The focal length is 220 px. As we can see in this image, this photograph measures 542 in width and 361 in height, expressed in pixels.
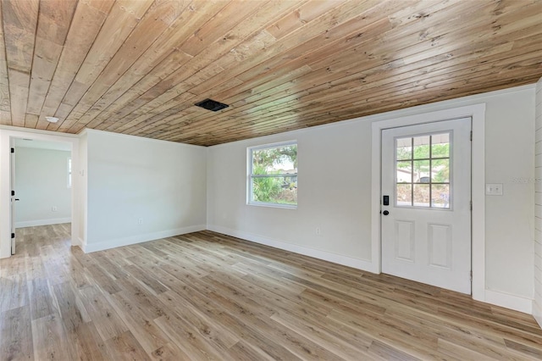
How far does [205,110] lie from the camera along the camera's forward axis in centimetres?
290

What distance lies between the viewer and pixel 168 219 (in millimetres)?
5129

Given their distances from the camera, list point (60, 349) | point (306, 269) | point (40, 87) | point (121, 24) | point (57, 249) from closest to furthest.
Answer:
point (121, 24)
point (60, 349)
point (40, 87)
point (306, 269)
point (57, 249)

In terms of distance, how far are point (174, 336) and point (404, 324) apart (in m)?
2.03

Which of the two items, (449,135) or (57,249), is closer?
(449,135)

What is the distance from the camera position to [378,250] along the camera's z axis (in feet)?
10.2

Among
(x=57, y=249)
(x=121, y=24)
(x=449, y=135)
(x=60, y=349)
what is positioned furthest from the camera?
(x=57, y=249)

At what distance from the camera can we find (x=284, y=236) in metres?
4.21

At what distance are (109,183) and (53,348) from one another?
3.19m

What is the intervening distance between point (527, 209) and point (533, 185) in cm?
25

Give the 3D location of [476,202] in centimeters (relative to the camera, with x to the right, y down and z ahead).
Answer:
(225, 25, 246)

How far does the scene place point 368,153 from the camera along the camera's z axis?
3215 millimetres

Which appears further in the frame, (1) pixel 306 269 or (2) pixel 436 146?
(1) pixel 306 269

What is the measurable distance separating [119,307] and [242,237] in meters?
2.82

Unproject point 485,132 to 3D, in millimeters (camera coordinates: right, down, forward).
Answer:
(2324, -518, 2426)

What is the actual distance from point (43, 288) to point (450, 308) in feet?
14.9

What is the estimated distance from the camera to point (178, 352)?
66.7 inches

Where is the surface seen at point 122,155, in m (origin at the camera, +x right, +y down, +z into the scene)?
(-2.97, -0.50, 4.48)

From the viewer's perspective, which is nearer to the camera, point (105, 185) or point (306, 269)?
point (306, 269)

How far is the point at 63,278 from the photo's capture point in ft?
9.69

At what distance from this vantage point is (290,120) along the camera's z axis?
3439 millimetres

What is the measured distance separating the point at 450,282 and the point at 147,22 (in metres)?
3.78

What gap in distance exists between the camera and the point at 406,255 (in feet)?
9.67
